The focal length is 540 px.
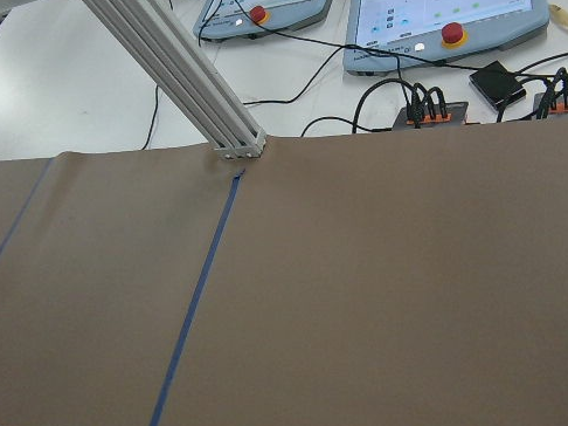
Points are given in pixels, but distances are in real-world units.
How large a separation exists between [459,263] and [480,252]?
2.2cm

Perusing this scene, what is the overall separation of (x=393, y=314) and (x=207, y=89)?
0.308 meters

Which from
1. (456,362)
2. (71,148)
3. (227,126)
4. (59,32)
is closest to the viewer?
(456,362)

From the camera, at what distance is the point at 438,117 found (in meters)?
0.681

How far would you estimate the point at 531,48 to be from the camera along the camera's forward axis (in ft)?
2.321

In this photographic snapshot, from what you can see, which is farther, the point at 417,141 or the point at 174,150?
the point at 174,150

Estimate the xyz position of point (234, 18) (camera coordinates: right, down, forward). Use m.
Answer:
(-0.096, -0.375, 1.032)

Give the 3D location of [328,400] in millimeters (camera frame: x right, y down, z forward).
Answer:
(40, 167, 488)

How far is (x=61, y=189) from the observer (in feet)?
2.793

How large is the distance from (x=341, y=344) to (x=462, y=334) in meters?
0.111

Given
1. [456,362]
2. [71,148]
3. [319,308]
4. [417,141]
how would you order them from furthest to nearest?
[71,148] → [417,141] → [319,308] → [456,362]

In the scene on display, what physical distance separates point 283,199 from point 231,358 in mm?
187

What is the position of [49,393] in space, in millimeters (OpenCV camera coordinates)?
(-268, 207, 645)

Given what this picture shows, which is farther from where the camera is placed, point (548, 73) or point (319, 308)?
point (548, 73)

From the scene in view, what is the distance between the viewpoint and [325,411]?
48.5cm

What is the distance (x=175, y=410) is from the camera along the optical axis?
0.556 meters

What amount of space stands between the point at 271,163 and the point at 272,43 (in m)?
0.400

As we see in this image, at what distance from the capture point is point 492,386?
1.414 feet

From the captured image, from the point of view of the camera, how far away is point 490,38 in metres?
0.710

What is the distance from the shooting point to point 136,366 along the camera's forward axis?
0.608m

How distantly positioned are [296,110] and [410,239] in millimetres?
395

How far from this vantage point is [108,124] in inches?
42.86

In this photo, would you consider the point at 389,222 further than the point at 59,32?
No
